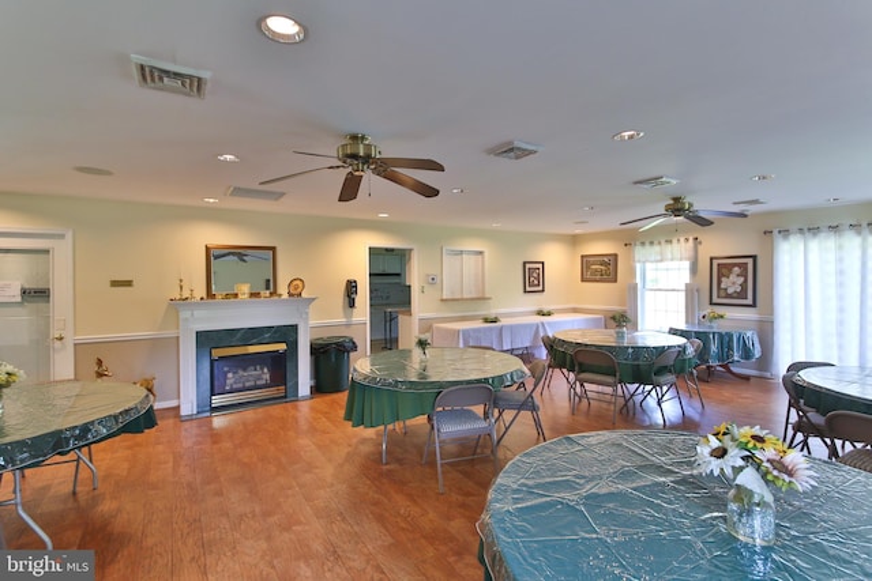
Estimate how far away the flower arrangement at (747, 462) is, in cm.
118.9
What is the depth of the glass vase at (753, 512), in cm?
115.7
